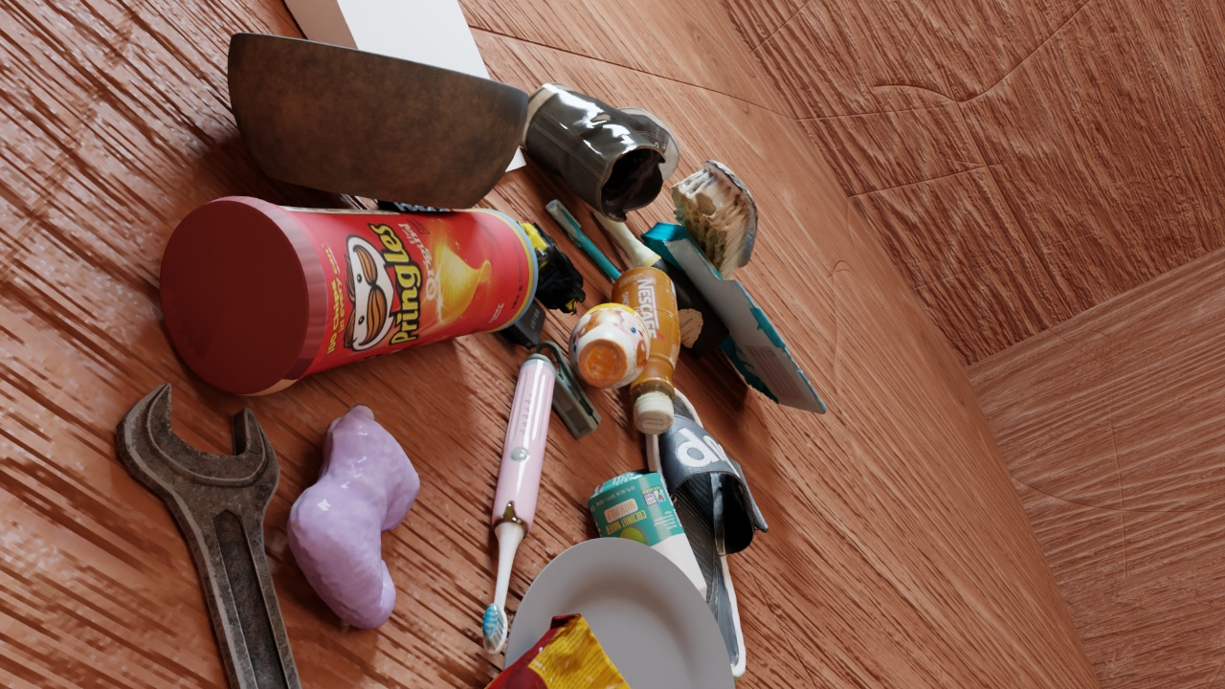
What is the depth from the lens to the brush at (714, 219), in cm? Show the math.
Edges: (682, 179), (747, 264)
Actual size across the view ≈ 11.4 cm
Size in pixels = √((747 - 682)² + (264 - 179)²) = 107 px
Focal length ≈ 880 px
Distance from the camera = focal length · actual size / size in pixels = 880 · 11.4 / 107 = 93.8 cm
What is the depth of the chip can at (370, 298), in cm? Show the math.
Edges: (160, 293), (534, 293)
Actual size across the view ≈ 20.1 cm
Size in pixels = 534 - 160 = 374 px
Distance from the camera = focal length · actual size / size in pixels = 880 · 20.1 / 374 = 47.3 cm
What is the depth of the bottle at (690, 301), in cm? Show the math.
Edges: (597, 211), (697, 355)
Actual size across the view ≈ 17.9 cm
Size in pixels = √((697 - 597)² + (355 - 211)²) = 175 px
Distance from the camera = focal length · actual size / size in pixels = 880 · 17.9 / 175 = 90.0 cm
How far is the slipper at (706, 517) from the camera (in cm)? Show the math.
Edges: (648, 437), (743, 674)
Actual size across the view ≈ 20.6 cm
Size in pixels = √((743 - 648)² + (674 - 437)²) = 255 px
Distance from the camera = focal length · actual size / size in pixels = 880 · 20.6 / 255 = 71.1 cm
